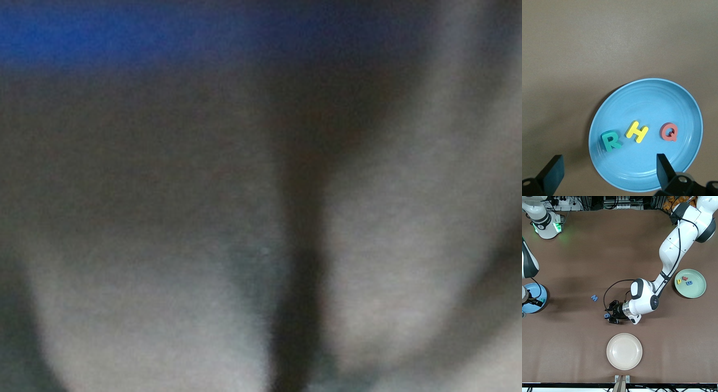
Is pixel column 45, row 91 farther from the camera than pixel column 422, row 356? no
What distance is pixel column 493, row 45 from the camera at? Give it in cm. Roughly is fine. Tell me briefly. Around 6cm.
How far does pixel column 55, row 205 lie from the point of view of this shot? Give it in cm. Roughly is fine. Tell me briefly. 8cm from the camera.
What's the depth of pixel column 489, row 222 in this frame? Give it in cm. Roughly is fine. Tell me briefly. 8cm, roughly.
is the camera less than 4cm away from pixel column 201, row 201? no
